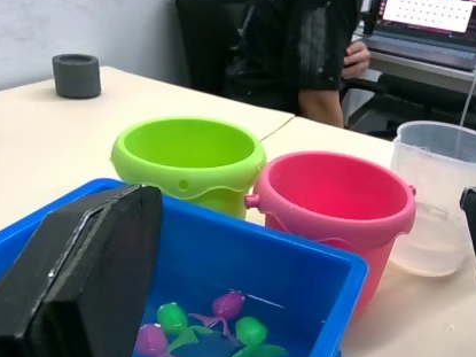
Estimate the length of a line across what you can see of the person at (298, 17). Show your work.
Physical size ~ 24.0 cm
Edges: (249, 4), (353, 33)
Size in pixels = sqrt((353 - 249)**2 + (33 - 4)**2) = 108 px
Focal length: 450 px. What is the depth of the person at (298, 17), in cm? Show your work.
Depth = focal length * physical size / size in pixels = 450 * 24.0 / 108 = 100.0 cm
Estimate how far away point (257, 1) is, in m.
0.985
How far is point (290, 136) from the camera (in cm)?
71.0
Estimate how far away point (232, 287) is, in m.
0.312
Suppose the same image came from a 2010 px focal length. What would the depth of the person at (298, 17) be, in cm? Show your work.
Depth = focal length * physical size / size in pixels = 2010 * 24.0 / 108 = 446.7 cm
